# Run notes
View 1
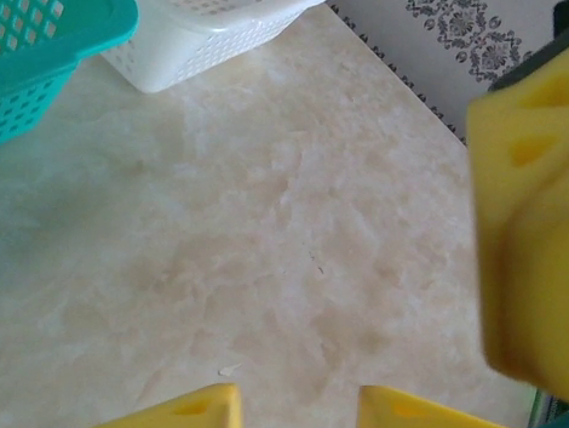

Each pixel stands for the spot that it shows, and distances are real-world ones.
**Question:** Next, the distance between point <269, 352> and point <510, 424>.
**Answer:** 220 millimeters.

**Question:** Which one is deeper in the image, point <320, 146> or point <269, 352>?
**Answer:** Point <320, 146>.

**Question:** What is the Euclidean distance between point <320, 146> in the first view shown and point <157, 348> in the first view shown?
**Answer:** 249 millimeters.

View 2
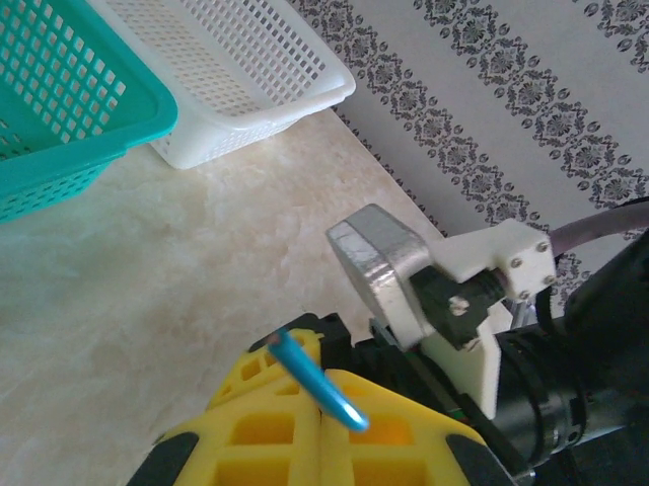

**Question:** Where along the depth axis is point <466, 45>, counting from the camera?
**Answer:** 571 millimeters.

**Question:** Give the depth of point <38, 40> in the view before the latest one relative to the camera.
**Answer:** 291 millimeters.

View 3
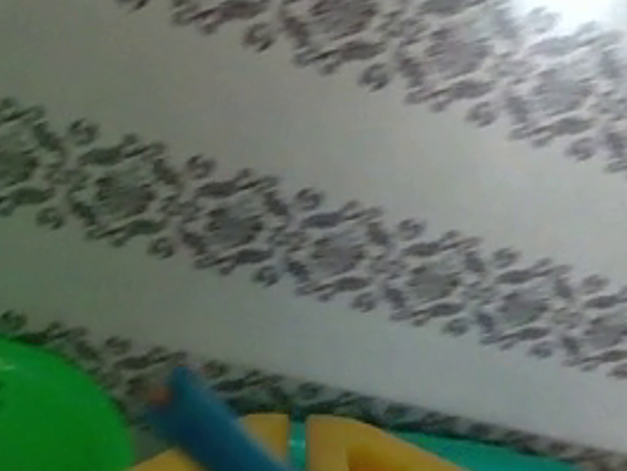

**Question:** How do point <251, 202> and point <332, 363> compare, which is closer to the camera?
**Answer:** Point <251, 202>.

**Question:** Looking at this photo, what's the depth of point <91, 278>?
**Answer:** 501 millimeters.

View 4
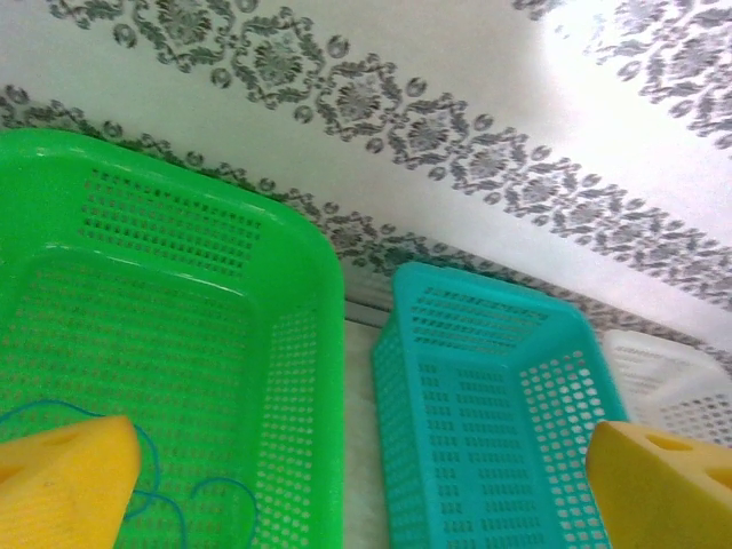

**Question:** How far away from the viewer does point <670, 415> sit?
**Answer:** 626 millimeters.

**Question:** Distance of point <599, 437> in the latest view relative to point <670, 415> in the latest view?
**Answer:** 681 millimeters.

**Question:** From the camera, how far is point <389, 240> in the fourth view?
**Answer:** 438 millimeters.

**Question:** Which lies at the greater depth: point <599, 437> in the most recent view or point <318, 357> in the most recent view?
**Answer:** Point <318, 357> in the most recent view.

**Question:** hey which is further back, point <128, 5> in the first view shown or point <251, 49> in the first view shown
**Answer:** Point <251, 49> in the first view shown.

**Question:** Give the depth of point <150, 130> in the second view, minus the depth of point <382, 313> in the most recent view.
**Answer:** -259 millimeters.

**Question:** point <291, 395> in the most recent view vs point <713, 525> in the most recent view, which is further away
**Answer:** Point <291, 395> in the most recent view.

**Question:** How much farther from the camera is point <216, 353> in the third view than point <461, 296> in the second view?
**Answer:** 422 millimeters.

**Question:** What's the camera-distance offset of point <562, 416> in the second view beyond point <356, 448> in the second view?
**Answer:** 105 millimeters.

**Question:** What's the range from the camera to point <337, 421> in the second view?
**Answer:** 67 millimeters.

